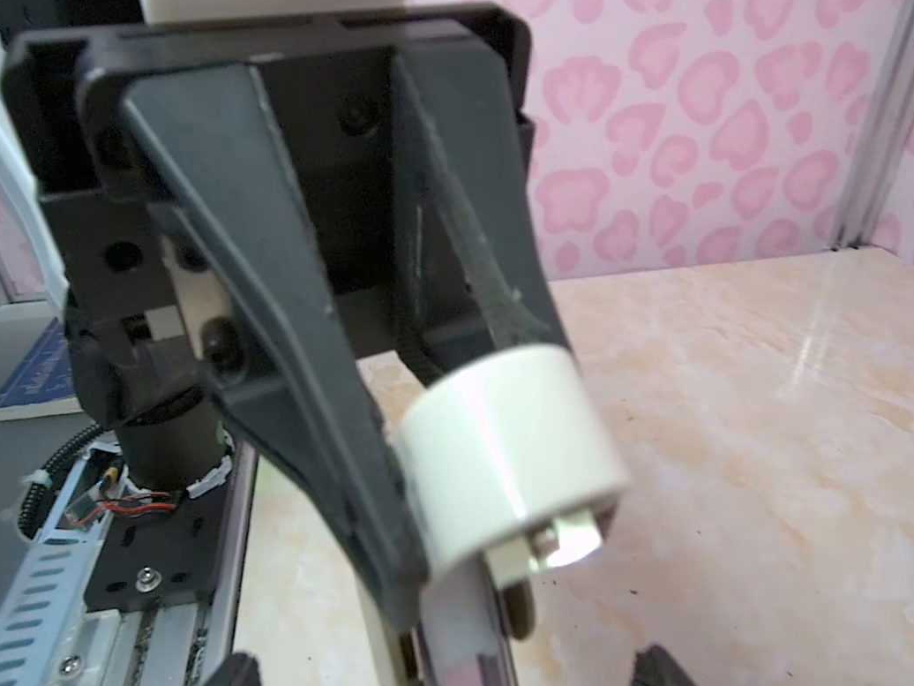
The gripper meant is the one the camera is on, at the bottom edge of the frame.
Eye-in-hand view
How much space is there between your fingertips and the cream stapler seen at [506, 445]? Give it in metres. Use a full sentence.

The separation between the fingertips and the cream stapler seen at [506, 445] measures 0.056 m.

